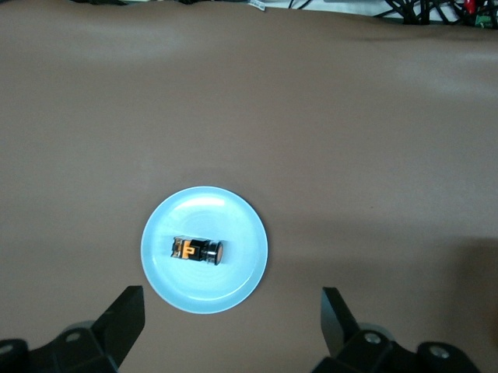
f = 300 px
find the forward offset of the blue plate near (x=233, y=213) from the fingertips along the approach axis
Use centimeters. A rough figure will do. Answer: 29
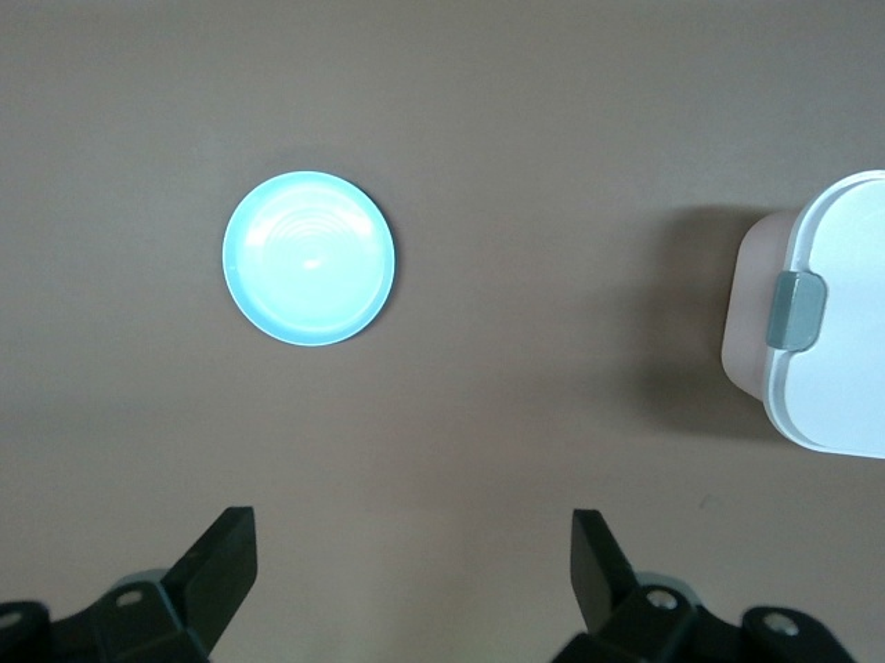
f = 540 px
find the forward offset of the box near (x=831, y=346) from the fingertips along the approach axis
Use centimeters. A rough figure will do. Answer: 28
